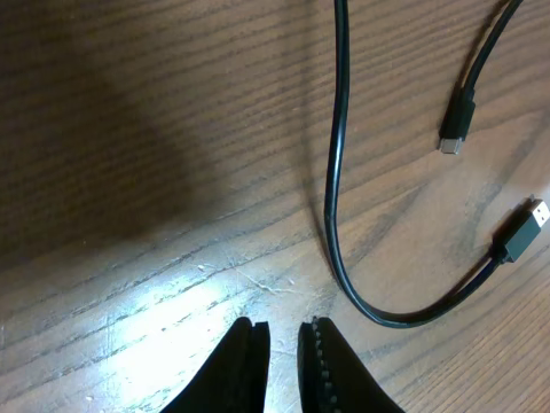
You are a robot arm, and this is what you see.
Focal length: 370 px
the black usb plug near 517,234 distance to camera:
20.3 centimetres
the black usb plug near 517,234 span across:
1.8 centimetres
